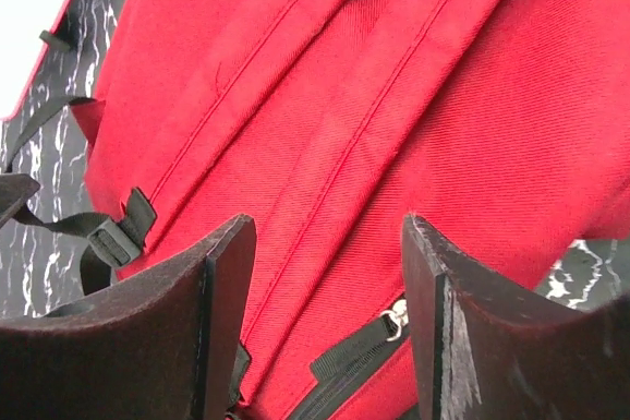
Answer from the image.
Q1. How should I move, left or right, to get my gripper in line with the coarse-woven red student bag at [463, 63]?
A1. right

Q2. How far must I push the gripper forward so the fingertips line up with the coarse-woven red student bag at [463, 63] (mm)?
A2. 87 mm

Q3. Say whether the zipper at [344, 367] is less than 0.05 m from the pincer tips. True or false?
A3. false

